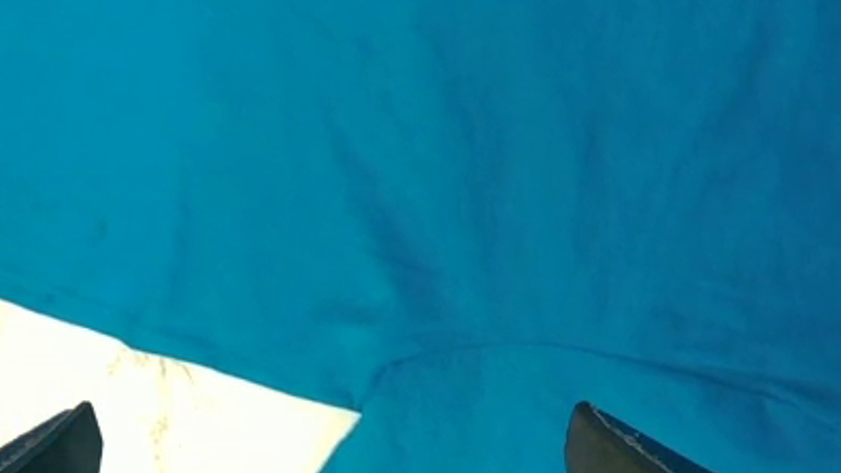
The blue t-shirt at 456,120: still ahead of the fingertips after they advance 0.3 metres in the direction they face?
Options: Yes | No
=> No
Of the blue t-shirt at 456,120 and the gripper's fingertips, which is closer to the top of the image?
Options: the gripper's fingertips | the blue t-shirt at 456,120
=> the blue t-shirt at 456,120
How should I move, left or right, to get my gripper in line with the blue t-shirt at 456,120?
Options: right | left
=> right
